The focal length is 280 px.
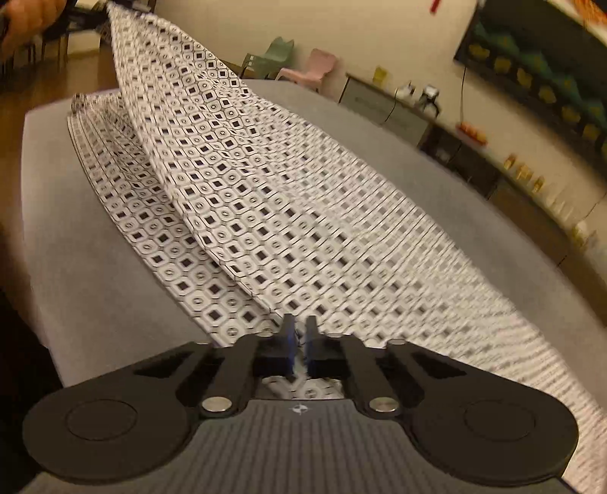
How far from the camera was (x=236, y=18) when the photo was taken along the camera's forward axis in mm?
2199

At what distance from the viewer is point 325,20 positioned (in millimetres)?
1698

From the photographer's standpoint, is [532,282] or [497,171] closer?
[532,282]

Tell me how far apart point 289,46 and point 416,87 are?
1.168m

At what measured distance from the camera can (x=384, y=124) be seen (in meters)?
1.511

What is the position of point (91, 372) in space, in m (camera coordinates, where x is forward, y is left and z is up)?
(0.124, 0.125, -0.069)

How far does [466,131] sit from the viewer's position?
136.5cm

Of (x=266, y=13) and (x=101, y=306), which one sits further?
(x=266, y=13)

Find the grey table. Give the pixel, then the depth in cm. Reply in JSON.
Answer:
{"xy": [95, 266], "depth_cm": 16.8}

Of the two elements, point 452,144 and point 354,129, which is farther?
point 452,144

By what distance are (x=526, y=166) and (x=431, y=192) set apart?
142.2 cm

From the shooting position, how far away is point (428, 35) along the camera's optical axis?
1.307 m

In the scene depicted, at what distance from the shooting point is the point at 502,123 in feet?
4.166

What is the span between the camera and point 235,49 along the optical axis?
2398 mm

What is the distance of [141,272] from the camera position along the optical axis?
17.9cm

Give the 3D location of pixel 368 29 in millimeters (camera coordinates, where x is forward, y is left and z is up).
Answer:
(1540, -480, 1642)

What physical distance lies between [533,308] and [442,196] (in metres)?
0.274

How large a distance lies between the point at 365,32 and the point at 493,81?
3.285 ft
